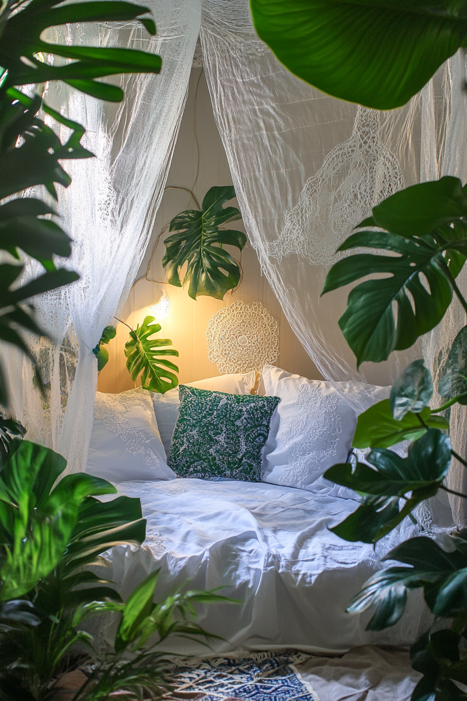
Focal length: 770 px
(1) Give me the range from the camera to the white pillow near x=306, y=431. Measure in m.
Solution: Somewhere near 3.23 meters.
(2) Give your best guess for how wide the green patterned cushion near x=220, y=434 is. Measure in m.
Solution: My estimate is 0.41 meters.
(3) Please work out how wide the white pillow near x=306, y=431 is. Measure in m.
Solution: The white pillow near x=306, y=431: about 0.48 meters.
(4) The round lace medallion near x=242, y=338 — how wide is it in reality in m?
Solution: The round lace medallion near x=242, y=338: about 0.37 meters.
